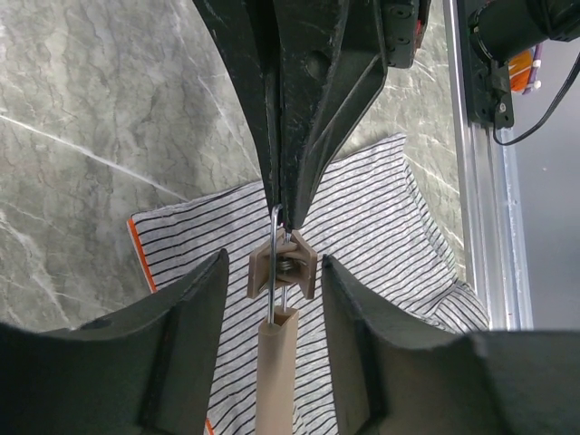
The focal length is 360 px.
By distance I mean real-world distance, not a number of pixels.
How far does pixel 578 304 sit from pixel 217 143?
46.9 cm

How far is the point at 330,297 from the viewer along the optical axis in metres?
0.12

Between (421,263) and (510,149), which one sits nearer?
(421,263)

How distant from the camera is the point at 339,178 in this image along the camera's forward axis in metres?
0.29

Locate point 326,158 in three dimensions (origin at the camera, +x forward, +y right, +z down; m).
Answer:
(0.160, 0.017, -0.028)

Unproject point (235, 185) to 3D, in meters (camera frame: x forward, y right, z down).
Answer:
(0.251, -0.038, -0.024)

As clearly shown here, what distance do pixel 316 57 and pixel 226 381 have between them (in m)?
0.21

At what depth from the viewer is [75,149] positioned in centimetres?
20.8

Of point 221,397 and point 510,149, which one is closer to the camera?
point 221,397

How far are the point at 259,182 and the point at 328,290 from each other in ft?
0.48

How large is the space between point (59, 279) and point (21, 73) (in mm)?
120

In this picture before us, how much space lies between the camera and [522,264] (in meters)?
0.39

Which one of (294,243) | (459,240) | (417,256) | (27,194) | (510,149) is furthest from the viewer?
(510,149)

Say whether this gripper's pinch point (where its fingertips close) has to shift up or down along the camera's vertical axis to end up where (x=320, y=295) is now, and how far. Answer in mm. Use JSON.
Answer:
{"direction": "down", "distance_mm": 40}

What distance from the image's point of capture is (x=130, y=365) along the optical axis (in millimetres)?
60

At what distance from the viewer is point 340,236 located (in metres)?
0.28

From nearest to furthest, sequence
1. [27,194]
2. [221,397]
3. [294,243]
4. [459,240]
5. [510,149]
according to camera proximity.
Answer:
[294,243] → [27,194] → [221,397] → [459,240] → [510,149]

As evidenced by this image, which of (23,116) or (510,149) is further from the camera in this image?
(510,149)

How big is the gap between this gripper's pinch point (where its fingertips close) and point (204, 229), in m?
0.10

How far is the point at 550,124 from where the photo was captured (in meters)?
0.45

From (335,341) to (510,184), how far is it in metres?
0.38

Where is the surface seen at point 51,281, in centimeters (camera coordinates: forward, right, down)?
(19.5, -13.2, 3.4)

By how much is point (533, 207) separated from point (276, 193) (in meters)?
0.39

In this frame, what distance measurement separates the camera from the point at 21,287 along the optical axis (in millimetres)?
188

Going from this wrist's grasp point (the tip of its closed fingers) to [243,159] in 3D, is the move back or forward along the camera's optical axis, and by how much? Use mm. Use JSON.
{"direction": "forward", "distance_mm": 106}

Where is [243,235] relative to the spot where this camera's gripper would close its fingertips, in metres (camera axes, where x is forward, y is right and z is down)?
(0.097, -0.026, -0.007)

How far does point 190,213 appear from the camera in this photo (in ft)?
0.77
